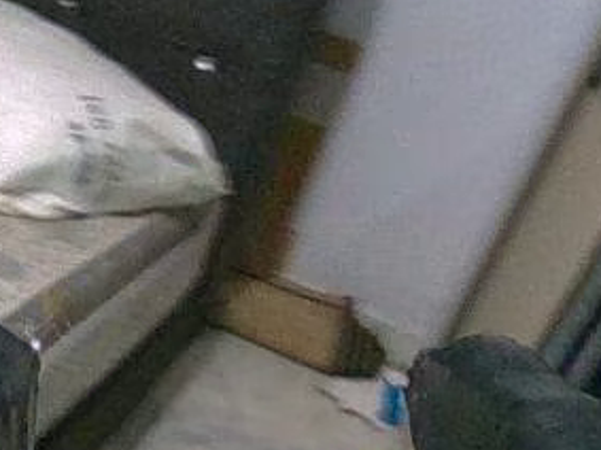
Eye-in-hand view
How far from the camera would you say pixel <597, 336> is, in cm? Somewhere near 103.0 cm.
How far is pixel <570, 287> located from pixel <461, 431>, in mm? Best guess: 1007 mm.
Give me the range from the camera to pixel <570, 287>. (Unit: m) Roughly 1.054 m from the viewpoint.
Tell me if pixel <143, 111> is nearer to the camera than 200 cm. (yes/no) Yes.
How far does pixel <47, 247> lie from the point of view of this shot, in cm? It's 96.6 cm away.
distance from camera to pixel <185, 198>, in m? Its depth is about 1.203 m.
